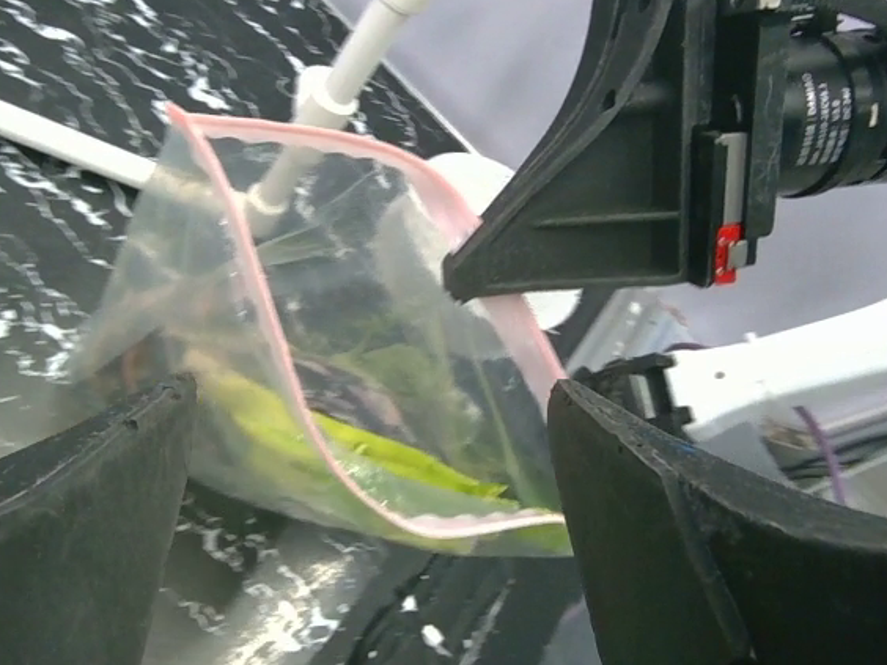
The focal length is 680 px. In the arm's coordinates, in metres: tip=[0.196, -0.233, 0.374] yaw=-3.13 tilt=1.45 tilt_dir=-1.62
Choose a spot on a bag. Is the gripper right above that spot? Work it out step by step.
Bag: pixel (375, 382)
Where the gripper would land: (108, 611)
Gap right in the picture ≈ 0.067 m
Gap up in the picture ≈ 0.073 m
Picture right, in the arm's axes = (cos(yaw), sin(yaw)) = (cos(-3.13), sin(-3.13)) = (-1.000, -0.012)
Picture up, in the arm's axes = (-sin(yaw), cos(yaw)) = (0.012, -1.000)
Move = gap right × picture right + gap up × picture up = 0.067 × (-1.000, -0.012) + 0.073 × (0.012, -1.000) = (-0.066, -0.074) m
Target = tip + move = (0.196, -0.233) + (-0.066, -0.074) = (0.130, -0.307) m
Distance to move = √((-0.066)² + (-0.074)²) = 0.099 m
Lined up (within 0.02 m)? 0.099 ≥ 0.02, so no
